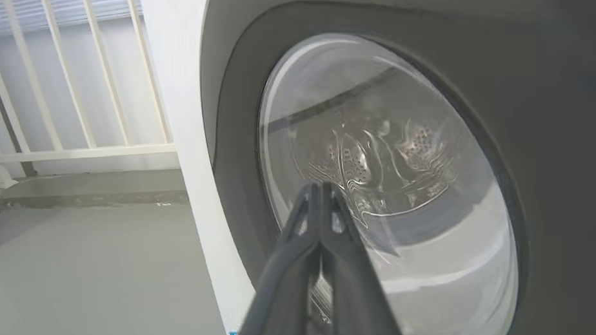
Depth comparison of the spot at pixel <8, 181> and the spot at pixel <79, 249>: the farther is the spot at pixel <8, 181>.
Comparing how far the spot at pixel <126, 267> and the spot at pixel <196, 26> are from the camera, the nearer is the spot at pixel <196, 26>.
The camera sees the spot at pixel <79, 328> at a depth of 82.5 cm.
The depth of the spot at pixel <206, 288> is 88.0 cm.
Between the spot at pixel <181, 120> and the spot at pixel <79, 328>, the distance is 69.7 cm.
